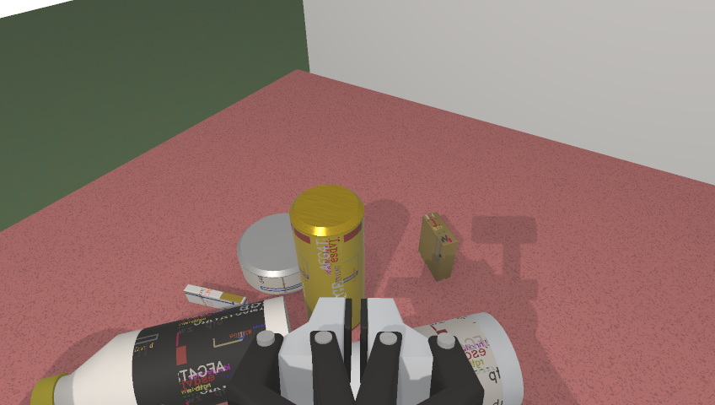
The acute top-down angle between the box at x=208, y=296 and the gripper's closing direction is 14 deg.
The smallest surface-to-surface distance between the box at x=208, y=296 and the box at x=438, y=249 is 178 millimeters.
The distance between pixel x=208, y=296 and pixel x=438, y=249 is 215 millimeters.
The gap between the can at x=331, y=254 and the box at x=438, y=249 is 76 millimeters.
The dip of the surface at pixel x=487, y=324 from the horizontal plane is 20 deg.
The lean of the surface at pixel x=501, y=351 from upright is 74 deg.
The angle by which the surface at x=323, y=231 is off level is 45 deg.
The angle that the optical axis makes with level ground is 42 deg.
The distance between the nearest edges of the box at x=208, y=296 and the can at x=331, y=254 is 55 millimeters.
